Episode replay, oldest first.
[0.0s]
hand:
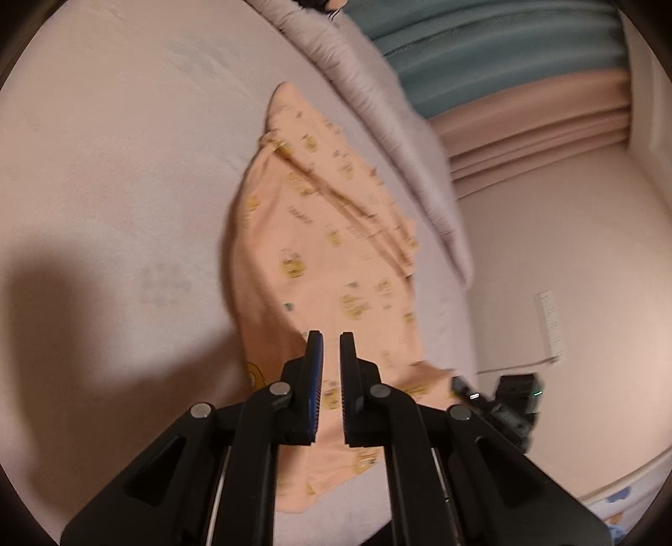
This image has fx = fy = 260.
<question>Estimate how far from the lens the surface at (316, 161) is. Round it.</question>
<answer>Maybe 11 in.</answer>
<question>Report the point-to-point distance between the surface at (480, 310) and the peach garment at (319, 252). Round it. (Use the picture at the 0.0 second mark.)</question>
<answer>Approximately 51 in.</answer>
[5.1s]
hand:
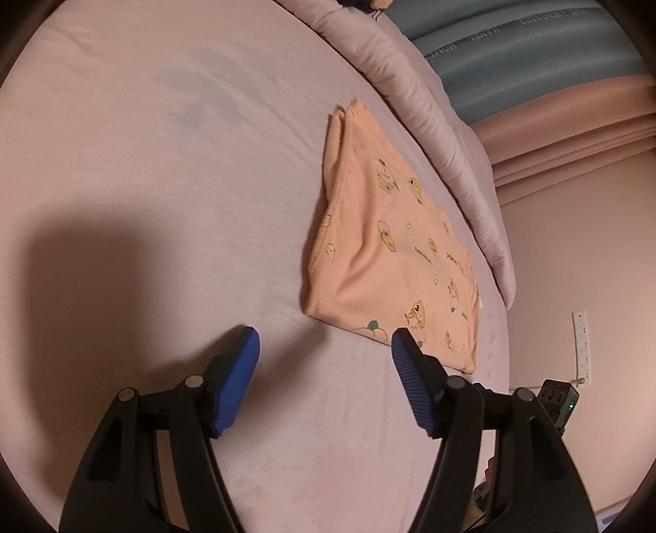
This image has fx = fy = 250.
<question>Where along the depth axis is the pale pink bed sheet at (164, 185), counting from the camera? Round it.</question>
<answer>4 in or so.</answer>
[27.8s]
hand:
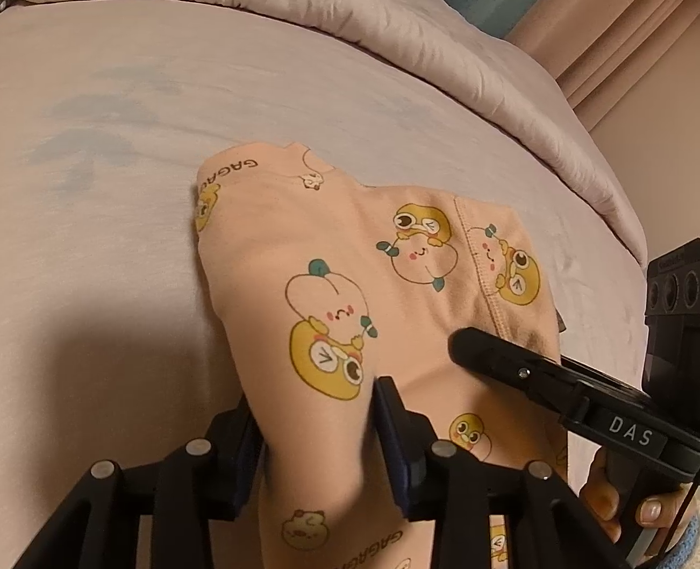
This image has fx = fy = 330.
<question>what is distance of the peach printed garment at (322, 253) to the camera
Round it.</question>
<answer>It's roughly 5 in from the lens.</answer>
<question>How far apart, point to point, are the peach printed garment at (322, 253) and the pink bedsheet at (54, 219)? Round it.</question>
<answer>Just about 5 in.</answer>
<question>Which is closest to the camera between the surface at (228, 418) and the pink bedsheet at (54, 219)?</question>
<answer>The surface at (228, 418) is closer.</answer>
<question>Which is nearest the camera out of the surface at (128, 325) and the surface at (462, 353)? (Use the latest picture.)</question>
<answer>the surface at (128, 325)</answer>
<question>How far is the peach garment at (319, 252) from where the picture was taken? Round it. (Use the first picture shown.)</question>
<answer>Close to 10 in.</answer>
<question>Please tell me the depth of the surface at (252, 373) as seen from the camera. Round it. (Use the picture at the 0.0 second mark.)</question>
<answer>The camera is 6 in from the surface at (252, 373).</answer>
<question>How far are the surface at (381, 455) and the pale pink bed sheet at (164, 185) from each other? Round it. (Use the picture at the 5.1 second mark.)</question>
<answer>It comes to 9 in.</answer>
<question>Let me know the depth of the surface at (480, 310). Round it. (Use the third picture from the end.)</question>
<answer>Depth: 49 in.</answer>
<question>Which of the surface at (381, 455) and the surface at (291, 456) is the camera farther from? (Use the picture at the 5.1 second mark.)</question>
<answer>The surface at (381, 455) sits farther back.</answer>
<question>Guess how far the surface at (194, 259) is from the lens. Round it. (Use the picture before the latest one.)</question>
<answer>4 in, roughly.</answer>
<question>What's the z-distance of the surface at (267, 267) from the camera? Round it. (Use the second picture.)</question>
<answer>It's roughly 5 in from the lens.</answer>
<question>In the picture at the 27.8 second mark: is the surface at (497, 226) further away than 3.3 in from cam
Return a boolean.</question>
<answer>True</answer>
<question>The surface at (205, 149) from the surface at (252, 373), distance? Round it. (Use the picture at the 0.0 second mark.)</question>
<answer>Around 7 in, point to point.</answer>
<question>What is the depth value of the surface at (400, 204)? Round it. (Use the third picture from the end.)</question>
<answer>I'd say 21 in.</answer>
